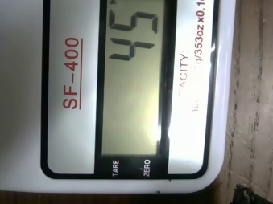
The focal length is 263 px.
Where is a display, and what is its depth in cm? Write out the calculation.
Position in the image: (133, 74)
Edges: (104, 74), (160, 76)
Size in pixels = sqrt((160 - 104)^2 + (76 - 74)^2) = 56 px
Real size: about 1.9 cm
Depth = focal length * real size / size in pixels = 263 * 1.9 / 56 = 8.9 cm
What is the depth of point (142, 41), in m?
0.086
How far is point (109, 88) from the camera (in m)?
0.087
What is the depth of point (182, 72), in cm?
8.8
